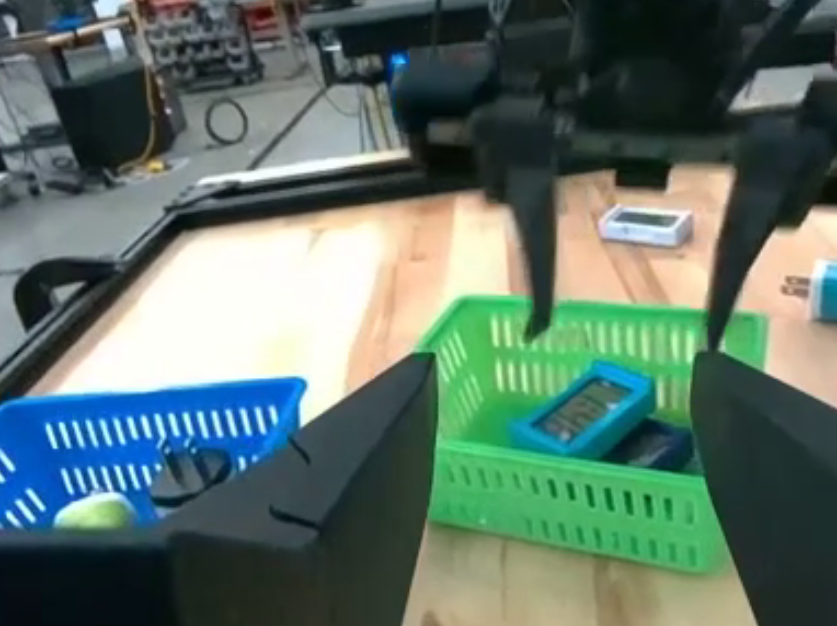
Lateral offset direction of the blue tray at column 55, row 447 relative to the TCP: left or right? It's left for the blue tray at column 55, row 447.
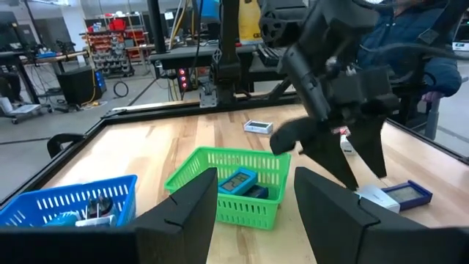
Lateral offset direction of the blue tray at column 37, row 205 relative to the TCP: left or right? It's left for the blue tray at column 37, row 205.
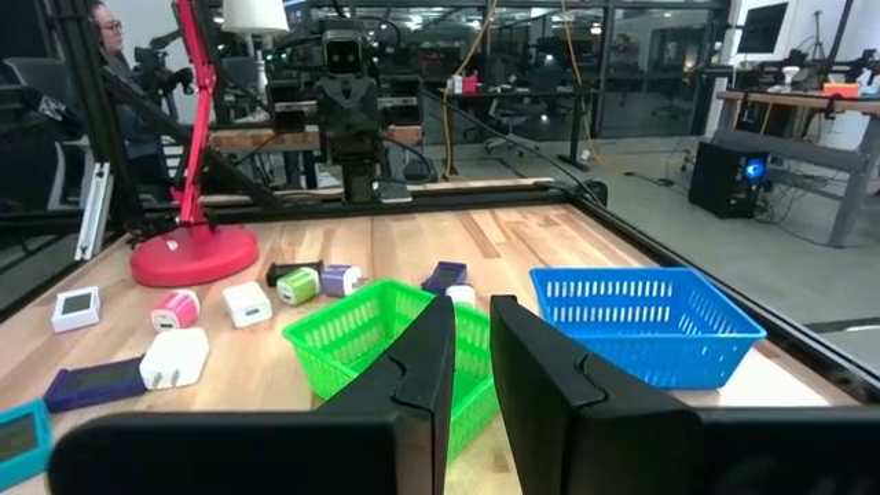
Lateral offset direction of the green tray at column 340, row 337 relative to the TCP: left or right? It's left for the green tray at column 340, row 337.
